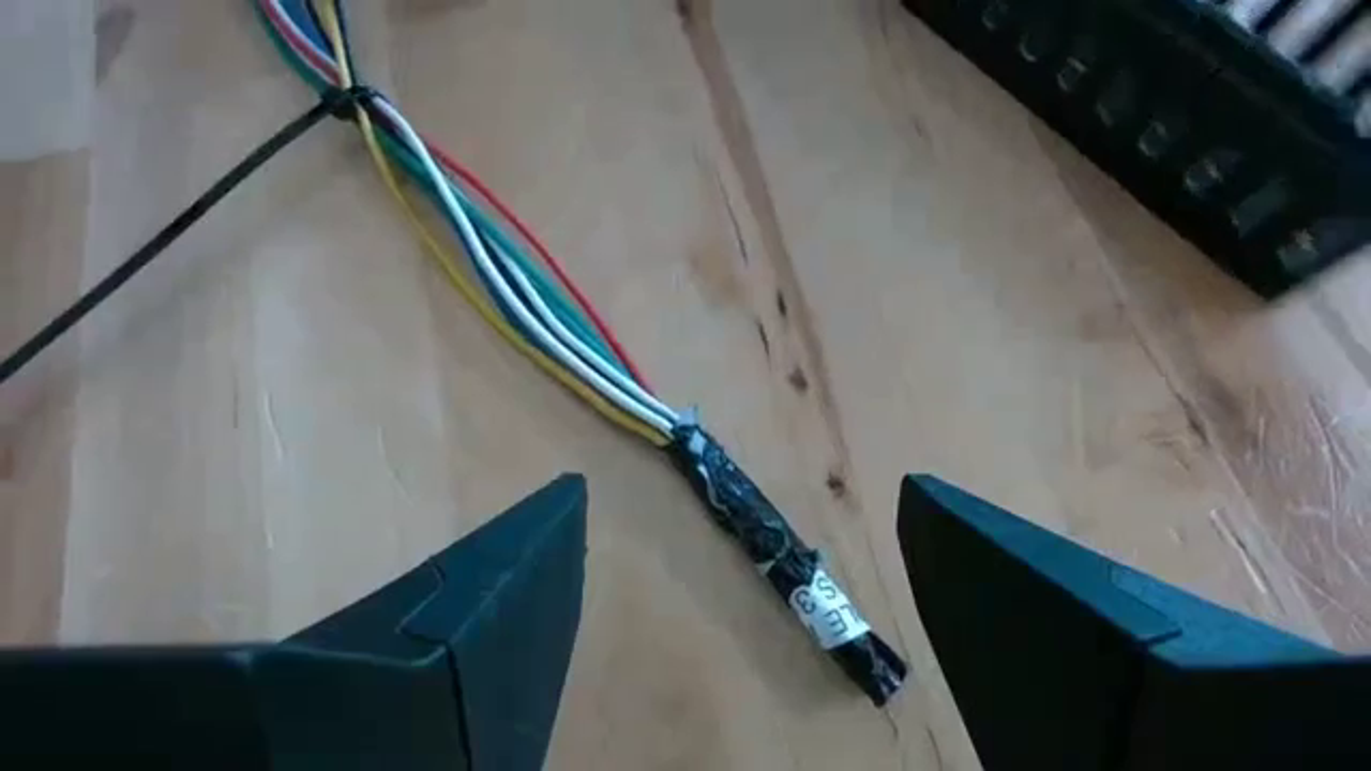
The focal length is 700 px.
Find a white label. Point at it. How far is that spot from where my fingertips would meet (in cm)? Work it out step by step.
Where the fingertips would meet: pixel (754, 506), depth ≈ 10.9 cm
White label: pixel (821, 607), depth ≈ 14.4 cm
Ahead = object depth − fingertip depth = 14.4 − 10.9 = 3.5 cm
Right of the fingertips ≈ 1.7 cm
Down from the fingertips ≈ 2.7 cm
Distance = √(ahead² + right² + down²) = √(3.5² + 1.7² + 2.7²) = 4.7 cm
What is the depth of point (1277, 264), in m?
0.173
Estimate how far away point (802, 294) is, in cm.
18.0
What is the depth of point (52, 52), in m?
0.212
